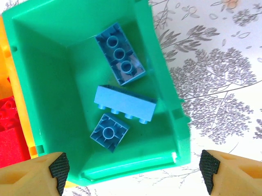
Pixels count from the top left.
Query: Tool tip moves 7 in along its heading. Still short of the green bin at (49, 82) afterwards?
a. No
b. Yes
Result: a
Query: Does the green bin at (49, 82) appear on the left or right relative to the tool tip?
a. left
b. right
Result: a
